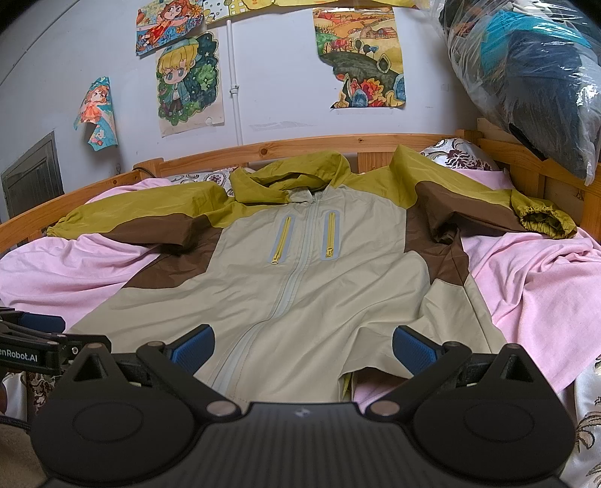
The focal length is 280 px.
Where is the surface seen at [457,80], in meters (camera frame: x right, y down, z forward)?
(0.490, -0.581, 0.664)

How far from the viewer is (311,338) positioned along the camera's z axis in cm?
27.4

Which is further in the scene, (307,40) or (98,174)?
(98,174)

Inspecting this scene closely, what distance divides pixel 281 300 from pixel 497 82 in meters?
0.562

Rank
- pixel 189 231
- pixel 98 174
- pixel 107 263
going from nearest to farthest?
pixel 107 263 → pixel 189 231 → pixel 98 174

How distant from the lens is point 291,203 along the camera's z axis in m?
0.675

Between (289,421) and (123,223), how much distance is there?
1.931 feet

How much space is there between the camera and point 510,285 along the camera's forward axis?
279 mm

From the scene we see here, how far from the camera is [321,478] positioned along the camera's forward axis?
1.44 inches

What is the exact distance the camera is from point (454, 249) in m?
0.353

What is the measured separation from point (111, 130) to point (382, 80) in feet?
3.128

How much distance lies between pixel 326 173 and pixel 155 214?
413 mm

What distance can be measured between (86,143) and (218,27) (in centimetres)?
75.9

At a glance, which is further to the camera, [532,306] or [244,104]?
[244,104]

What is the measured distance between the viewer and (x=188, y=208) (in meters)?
0.561

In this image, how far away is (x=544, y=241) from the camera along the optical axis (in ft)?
0.991

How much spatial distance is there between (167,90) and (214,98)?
0.201 m

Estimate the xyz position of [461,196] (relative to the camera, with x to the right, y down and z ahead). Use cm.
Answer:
(26.2, -10.8, 41.2)

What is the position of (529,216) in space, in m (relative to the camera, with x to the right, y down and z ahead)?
(0.359, -0.071, 0.337)

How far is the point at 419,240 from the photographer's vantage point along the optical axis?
0.458 m

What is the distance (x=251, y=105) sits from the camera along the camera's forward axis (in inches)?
31.09

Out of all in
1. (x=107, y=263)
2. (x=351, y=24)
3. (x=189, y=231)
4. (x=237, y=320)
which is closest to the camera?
(x=237, y=320)
